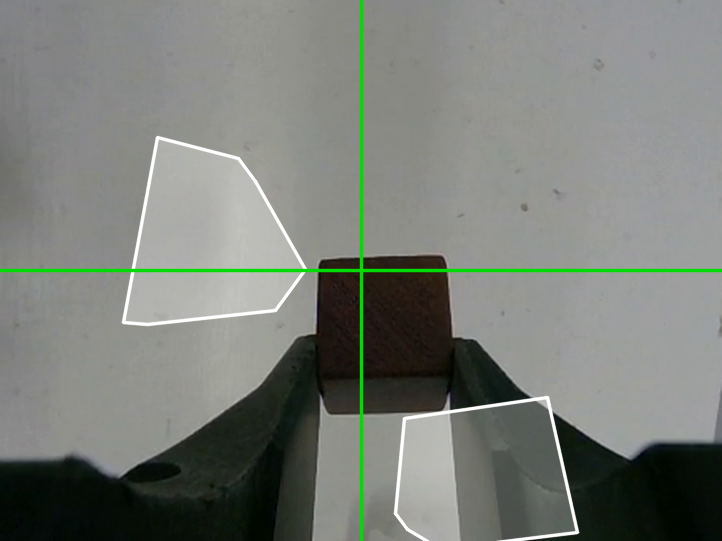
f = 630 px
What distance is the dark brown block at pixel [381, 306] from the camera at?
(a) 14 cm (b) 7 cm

a

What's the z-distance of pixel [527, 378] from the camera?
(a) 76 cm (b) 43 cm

b

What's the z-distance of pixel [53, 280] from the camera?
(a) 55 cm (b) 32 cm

b

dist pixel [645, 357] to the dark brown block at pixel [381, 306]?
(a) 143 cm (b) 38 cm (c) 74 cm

b

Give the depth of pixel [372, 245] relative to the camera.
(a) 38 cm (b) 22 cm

a

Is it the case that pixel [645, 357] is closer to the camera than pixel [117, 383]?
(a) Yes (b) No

b

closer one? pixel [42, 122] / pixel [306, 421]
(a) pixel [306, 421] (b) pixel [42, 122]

a

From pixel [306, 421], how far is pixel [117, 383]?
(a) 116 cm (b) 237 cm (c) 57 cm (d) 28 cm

d

